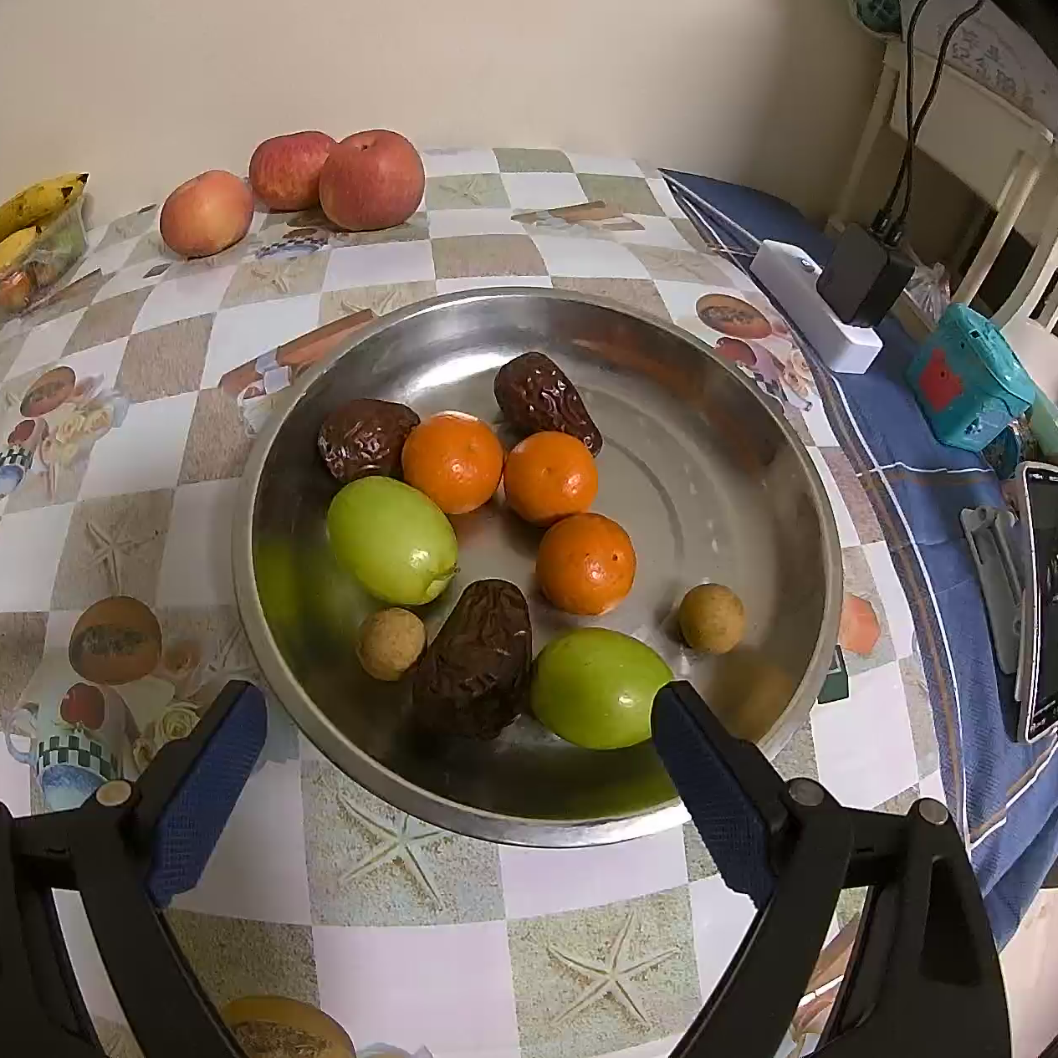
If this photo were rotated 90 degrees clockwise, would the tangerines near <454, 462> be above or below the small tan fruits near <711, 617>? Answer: Above
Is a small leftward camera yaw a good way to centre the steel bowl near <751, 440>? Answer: No
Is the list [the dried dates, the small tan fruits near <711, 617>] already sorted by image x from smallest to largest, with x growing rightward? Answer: Yes
